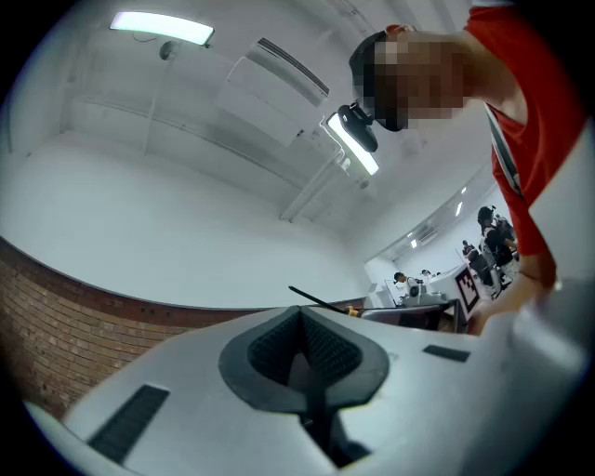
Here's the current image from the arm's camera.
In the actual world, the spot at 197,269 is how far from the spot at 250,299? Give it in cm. Roughly 53.5 centimetres.
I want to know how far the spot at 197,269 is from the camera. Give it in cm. 101.6 centimetres or so.
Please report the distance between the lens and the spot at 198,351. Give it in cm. That's 4.5 centimetres.
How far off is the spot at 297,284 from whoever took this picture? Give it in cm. Estimated at 167.6 centimetres.
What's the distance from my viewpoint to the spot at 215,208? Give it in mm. Roughly 1517 millimetres from the viewpoint.
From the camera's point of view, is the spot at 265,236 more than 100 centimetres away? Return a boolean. true
